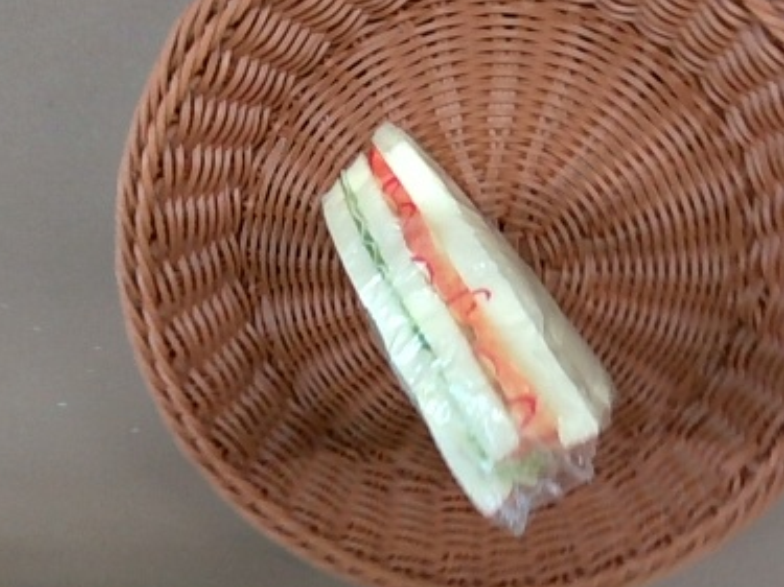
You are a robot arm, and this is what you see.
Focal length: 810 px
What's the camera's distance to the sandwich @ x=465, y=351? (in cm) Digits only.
26.9
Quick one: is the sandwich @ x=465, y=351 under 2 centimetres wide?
No
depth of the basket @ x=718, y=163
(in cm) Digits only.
33.0
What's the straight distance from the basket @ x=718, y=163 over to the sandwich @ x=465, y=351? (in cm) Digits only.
14.2
